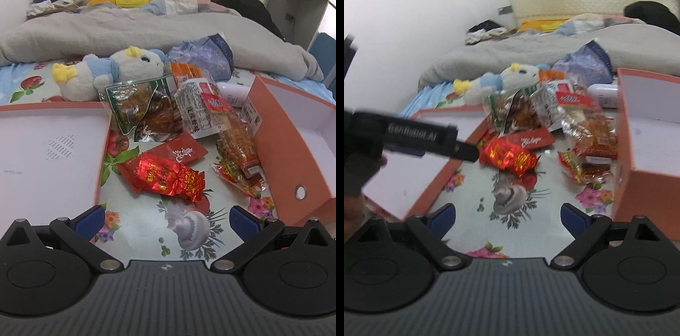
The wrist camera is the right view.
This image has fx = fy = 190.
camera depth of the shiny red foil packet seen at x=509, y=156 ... 34.1 centimeters.
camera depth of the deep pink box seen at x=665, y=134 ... 31.2 centimeters.
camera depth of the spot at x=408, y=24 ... 102.4 centimeters.
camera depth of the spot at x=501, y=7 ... 160.4 centimeters.
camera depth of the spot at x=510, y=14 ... 163.7 centimeters.
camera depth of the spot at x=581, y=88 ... 39.0 centimeters.
